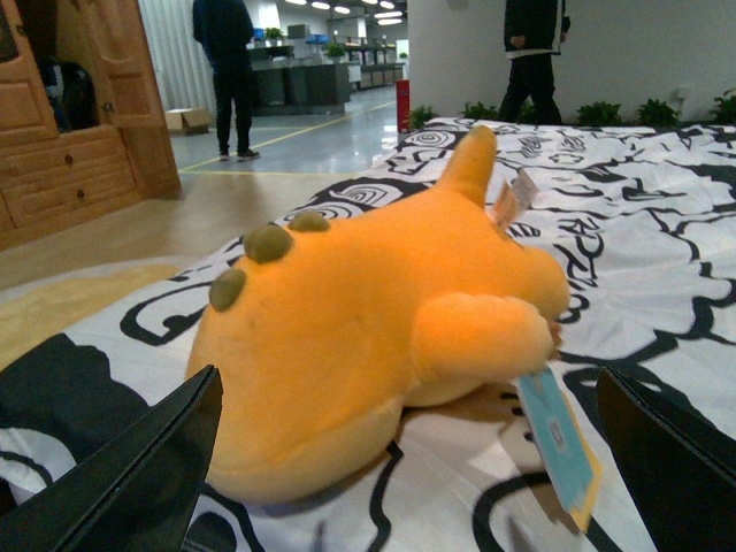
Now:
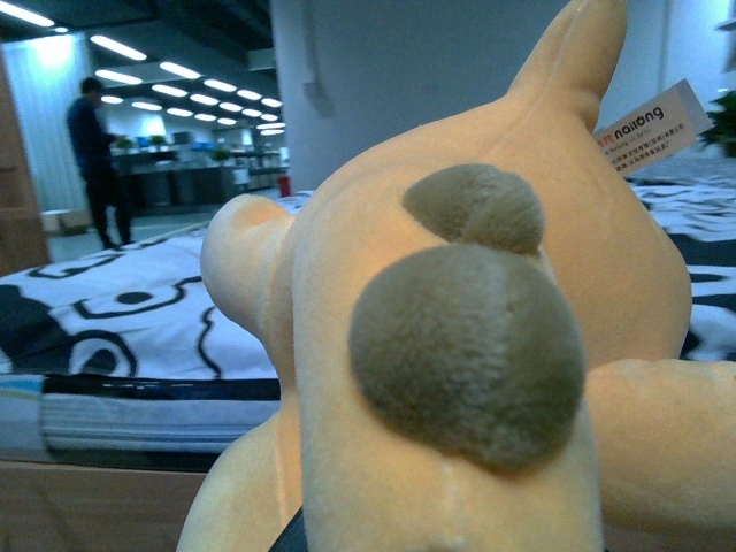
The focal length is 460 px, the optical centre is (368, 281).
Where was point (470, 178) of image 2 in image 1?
moved
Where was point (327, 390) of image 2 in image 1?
moved
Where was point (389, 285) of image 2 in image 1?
moved
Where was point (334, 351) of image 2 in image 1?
moved
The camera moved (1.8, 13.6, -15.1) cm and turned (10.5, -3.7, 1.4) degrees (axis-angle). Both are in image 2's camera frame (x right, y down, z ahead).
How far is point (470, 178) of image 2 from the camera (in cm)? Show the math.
Match in image 1: it moved, so can't triangulate
Estimated depth: about 6.9 cm
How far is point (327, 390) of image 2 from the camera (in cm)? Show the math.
Match in image 1: it moved, so can't triangulate
Estimated depth: about 6.8 cm
